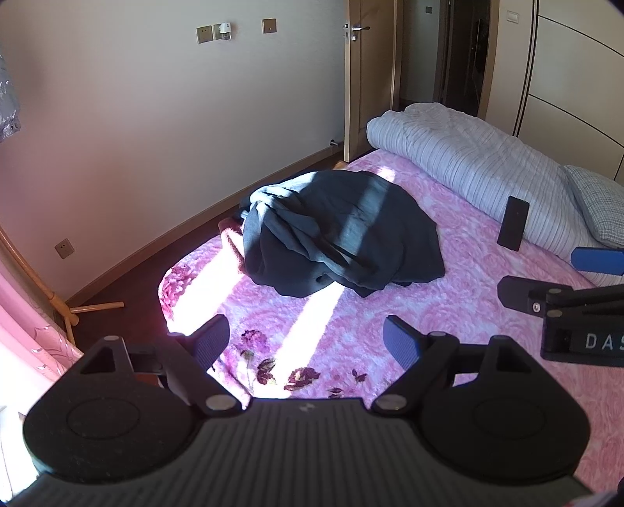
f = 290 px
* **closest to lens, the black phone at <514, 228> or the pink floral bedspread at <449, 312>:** the pink floral bedspread
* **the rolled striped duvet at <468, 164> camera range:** 812mm
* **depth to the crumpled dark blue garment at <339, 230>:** 696mm
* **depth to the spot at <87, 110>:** 862mm
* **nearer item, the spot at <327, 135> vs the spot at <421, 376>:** the spot at <421, 376>
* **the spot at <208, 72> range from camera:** 1189mm
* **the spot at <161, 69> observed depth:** 1013mm
